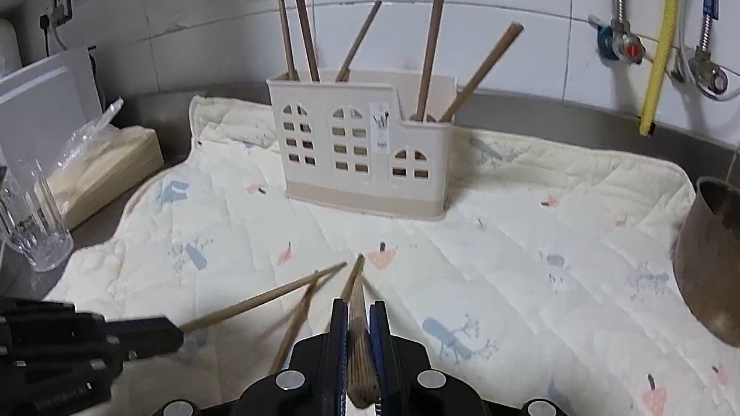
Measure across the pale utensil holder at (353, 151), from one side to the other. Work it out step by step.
Actual span ≈ 15.6 cm
Opposite edges: (349, 210), (363, 70)
Apparent span = √((363 - 349)² + (210 - 70)²) = 141 px
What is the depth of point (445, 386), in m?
0.075
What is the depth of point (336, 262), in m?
0.331
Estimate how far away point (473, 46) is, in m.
0.388
